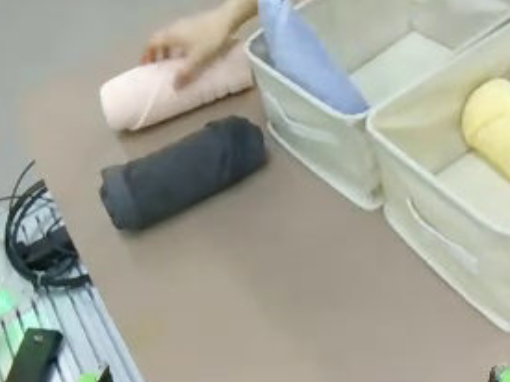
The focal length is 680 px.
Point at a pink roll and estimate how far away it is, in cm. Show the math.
Position in the image: (141, 95)
Opposite edges: (166, 62), (184, 111)
Apparent span = √((184 − 166)² + (111 − 62)²) = 52 px
Actual span ≈ 7.3 cm
Distance from the camera = focal length × actual span / apparent span = 680 × 7.3 / 52 = 95.5 cm
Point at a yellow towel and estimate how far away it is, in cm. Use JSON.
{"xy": [507, 127], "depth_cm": 69.8}
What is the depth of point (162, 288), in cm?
75.9
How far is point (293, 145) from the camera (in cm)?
84.6
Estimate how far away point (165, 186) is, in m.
0.784
